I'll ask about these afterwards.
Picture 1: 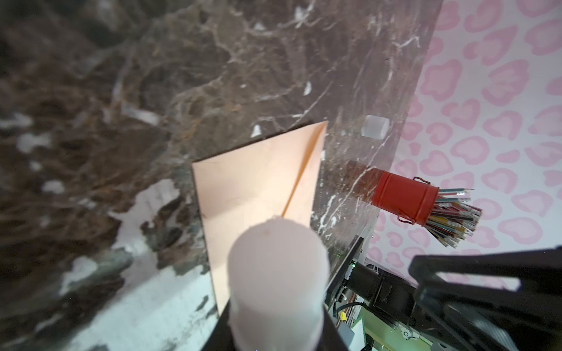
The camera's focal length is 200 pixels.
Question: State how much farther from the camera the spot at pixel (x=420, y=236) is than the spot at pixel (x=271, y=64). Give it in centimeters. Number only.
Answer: 55.2

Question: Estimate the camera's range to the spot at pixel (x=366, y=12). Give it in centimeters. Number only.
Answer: 16.4

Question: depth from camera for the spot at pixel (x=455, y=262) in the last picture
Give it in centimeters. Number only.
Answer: 12.5

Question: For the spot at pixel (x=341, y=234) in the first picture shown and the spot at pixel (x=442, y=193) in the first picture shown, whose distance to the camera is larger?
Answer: spot at pixel (x=442, y=193) in the first picture shown

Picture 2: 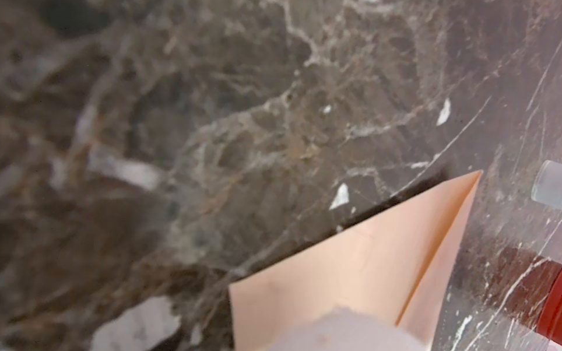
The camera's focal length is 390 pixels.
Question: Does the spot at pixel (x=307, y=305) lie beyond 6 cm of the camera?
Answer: yes

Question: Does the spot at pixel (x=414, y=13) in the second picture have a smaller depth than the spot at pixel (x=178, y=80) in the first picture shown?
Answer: no

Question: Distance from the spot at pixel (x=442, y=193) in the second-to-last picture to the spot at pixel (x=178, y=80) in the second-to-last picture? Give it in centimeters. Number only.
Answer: 54.6

